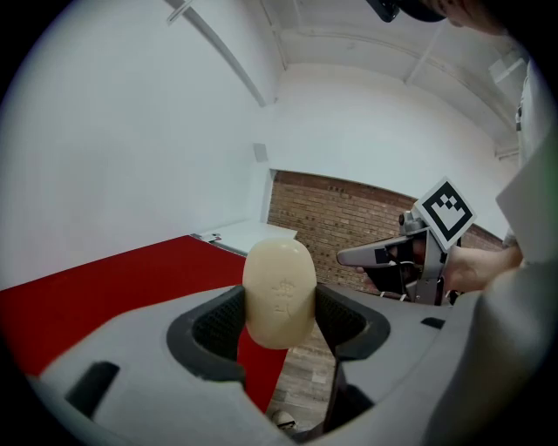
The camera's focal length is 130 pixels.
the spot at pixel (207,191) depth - 92.0 centimetres.
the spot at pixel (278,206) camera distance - 176.2 centimetres.
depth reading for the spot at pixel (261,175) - 152.8 centimetres.
